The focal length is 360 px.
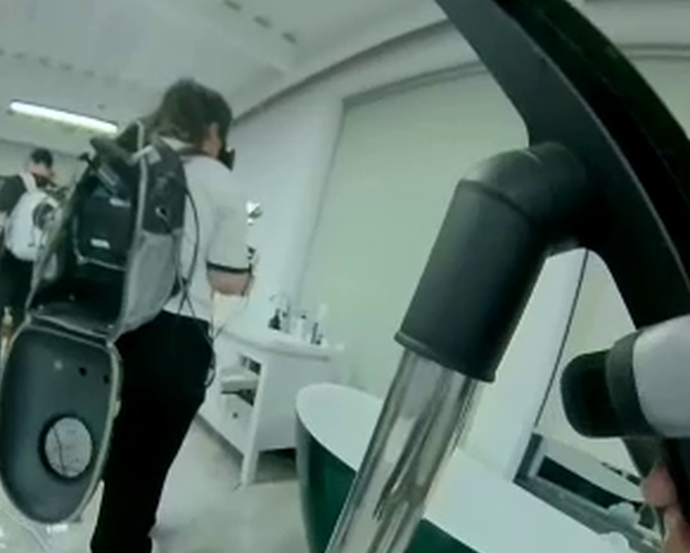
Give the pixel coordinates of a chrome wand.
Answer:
(366, 513)

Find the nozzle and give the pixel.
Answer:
[627,157]

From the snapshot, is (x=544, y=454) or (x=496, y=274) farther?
(x=544, y=454)

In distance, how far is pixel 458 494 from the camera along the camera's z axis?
103.3 cm

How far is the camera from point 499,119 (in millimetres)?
1901

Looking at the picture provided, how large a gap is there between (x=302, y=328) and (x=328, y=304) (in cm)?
34.7

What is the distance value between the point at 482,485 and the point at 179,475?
138.5 cm

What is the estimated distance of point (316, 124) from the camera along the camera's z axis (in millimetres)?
2751

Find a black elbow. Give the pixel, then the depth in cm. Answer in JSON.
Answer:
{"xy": [496, 262], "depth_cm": 11.5}

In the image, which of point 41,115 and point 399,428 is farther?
point 41,115

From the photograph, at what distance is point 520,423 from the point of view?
4.040ft

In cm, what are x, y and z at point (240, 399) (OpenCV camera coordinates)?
(-54.2, 61.8, 172.3)

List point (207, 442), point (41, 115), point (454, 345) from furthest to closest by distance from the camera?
point (41, 115) → point (207, 442) → point (454, 345)

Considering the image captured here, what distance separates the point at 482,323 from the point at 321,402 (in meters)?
1.225

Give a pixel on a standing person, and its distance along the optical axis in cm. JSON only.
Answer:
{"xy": [160, 328], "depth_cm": 76.9}

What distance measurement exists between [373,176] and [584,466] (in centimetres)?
208.5

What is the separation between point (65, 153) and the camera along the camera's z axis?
13.292 ft

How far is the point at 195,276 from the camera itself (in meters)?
0.839

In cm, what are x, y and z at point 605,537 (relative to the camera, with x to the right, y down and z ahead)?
(96.8, 82.8, 89.7)

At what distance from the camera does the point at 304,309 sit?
8.283 feet

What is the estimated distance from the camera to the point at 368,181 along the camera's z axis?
2.432 meters
